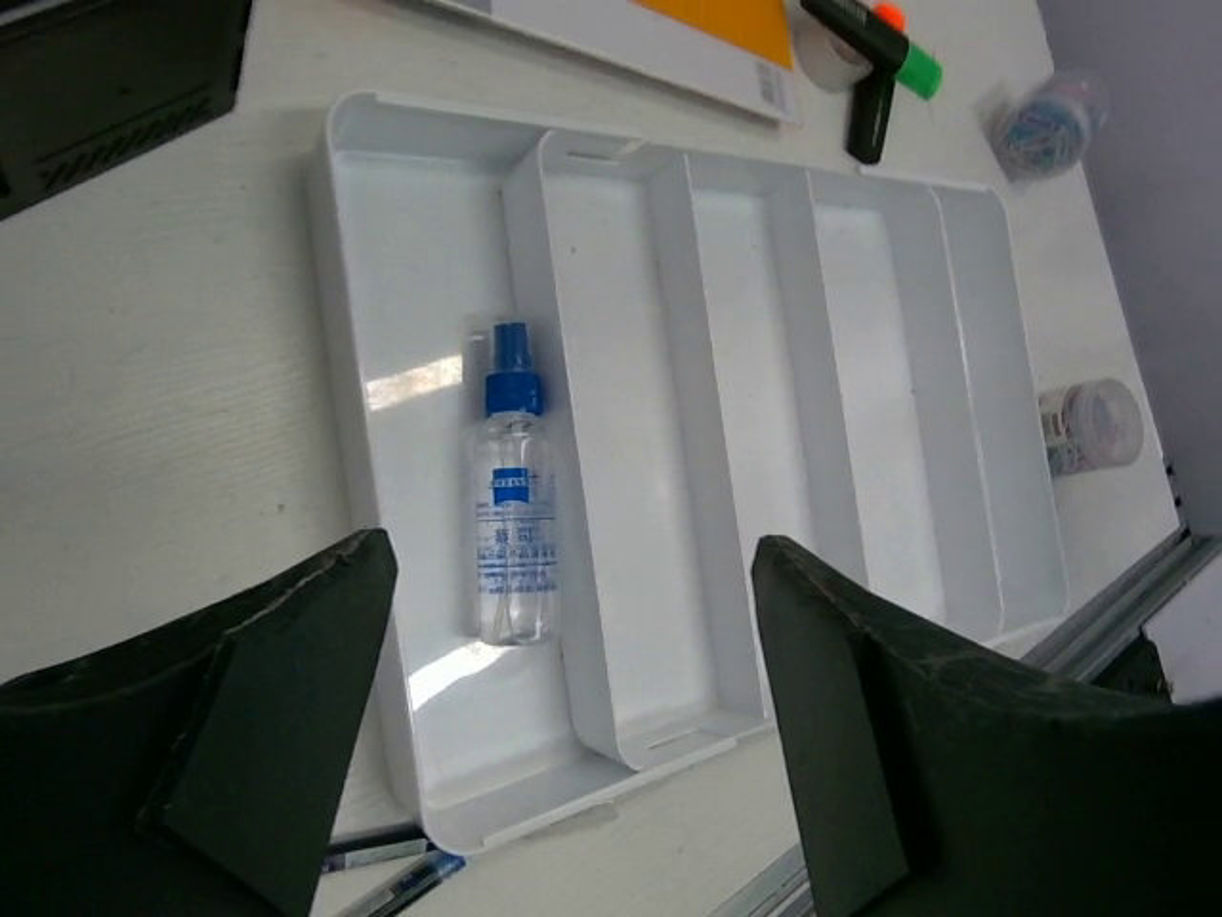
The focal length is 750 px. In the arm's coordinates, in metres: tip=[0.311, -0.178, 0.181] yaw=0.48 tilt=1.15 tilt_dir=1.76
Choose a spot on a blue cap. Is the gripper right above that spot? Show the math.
Blue cap: pixel (510, 386)
Where the gripper would land: (360, 574)
Offset right in the picture ≈ 0.047 m
Offset up in the picture ≈ 0.073 m
Picture right, in the arm's axes = (cos(yaw), sin(yaw)) = (cos(0.48), sin(0.48)) = (0.887, 0.462)
Picture up, in the arm's axes = (-sin(yaw), cos(yaw)) = (-0.462, 0.887)
Move = offset right * picture right + offset up * picture up = 0.047 * (0.887, 0.462) + 0.073 * (-0.462, 0.887) = (0.008, 0.086) m
New position = tip + move = (0.311, -0.178) + (0.008, 0.086) = (0.319, -0.092) m
Distance to move = sqrt(0.008^2 + 0.086^2) = 0.086 m
Lined up (within 0.02 m)? 0.086 >= 0.02, so no
